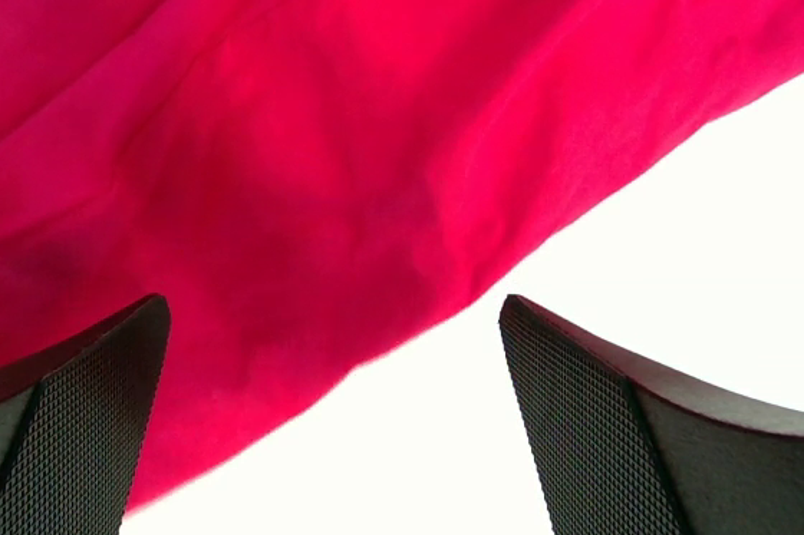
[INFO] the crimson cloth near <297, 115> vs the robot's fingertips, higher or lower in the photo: higher
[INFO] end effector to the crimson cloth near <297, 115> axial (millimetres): 48
